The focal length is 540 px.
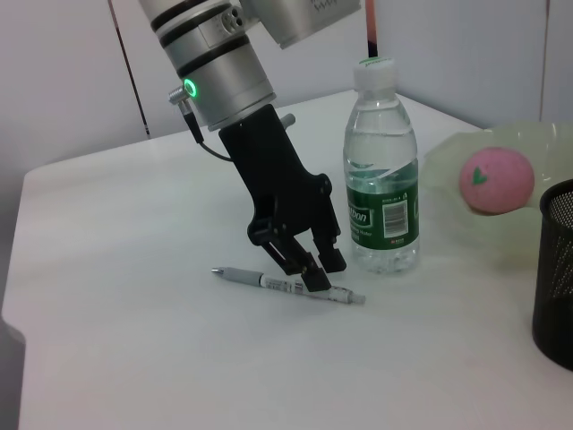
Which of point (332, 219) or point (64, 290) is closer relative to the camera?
point (332, 219)

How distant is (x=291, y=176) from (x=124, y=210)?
13.14 inches

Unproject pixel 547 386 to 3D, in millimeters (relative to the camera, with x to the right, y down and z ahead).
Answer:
(161, 108, 347)

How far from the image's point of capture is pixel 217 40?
36.1 centimetres

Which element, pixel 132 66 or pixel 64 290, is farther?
pixel 132 66

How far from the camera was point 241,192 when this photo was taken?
66.3cm

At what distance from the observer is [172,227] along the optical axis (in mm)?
606

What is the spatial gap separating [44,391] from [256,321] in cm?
16.4

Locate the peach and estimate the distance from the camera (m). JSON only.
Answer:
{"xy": [497, 181], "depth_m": 0.505}

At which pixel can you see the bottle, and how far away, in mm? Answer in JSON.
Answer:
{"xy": [380, 170], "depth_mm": 420}

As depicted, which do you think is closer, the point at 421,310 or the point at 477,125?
the point at 421,310

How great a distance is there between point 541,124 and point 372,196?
256mm

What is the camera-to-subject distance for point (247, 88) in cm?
37.4

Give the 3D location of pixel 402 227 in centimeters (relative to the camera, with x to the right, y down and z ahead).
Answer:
(8.9, 0.9, 44.2)

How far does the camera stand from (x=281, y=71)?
0.929m

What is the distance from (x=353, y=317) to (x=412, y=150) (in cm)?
13.9

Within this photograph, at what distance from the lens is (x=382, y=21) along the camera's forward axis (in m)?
0.919

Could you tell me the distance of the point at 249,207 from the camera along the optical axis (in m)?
0.625

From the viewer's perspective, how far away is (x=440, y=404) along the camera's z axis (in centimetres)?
34.6
